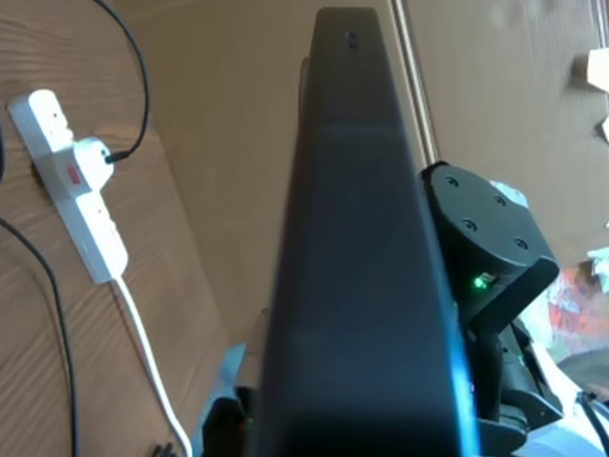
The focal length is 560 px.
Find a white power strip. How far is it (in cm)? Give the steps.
Location: (74, 170)
Endpoints: (38, 92), (126, 267)
Apparent size = sqrt((126 - 38)**2 + (267 - 92)**2) = 196 px
True size ~ 20.1 cm
Depth = focal length * true size / apparent size = 560 * 20.1 / 196 = 57.4 cm
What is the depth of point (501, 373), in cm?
28.3
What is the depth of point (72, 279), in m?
0.56
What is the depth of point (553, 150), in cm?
91.2
